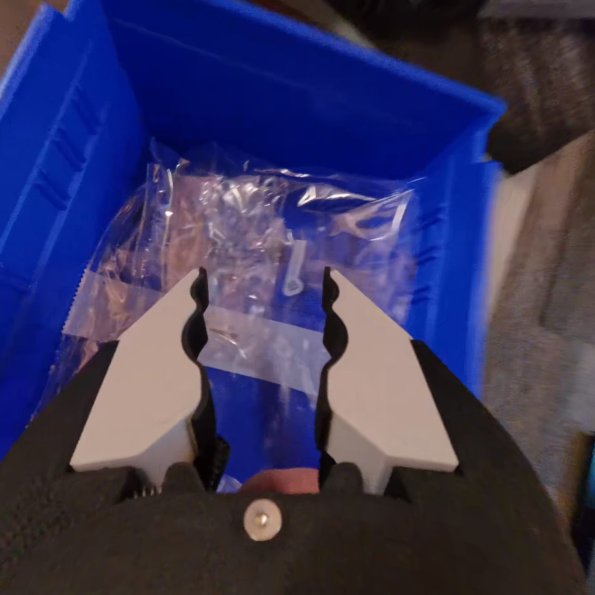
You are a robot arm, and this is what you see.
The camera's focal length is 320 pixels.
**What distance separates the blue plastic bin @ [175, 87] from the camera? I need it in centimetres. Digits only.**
18.3

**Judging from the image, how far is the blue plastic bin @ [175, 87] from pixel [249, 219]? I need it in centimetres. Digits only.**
8.8

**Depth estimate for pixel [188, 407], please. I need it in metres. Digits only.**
0.068

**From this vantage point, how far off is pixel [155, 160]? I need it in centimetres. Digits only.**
19.9

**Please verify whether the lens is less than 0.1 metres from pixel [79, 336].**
No.

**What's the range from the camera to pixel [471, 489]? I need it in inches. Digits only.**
2.4

